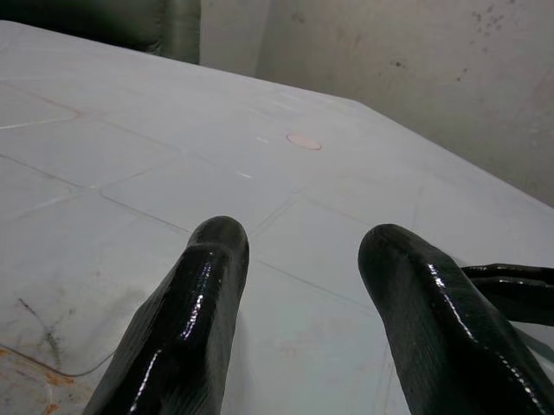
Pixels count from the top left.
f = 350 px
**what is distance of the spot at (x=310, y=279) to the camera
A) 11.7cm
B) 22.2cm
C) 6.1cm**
B

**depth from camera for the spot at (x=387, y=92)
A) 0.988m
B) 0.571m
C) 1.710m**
A

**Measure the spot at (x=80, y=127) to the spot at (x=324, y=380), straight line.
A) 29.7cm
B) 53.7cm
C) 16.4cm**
A

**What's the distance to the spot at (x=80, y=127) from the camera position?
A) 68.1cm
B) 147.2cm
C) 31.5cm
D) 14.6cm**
C

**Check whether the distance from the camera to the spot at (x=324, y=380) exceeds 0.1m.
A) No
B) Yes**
B

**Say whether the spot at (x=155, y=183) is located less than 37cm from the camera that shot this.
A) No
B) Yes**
B

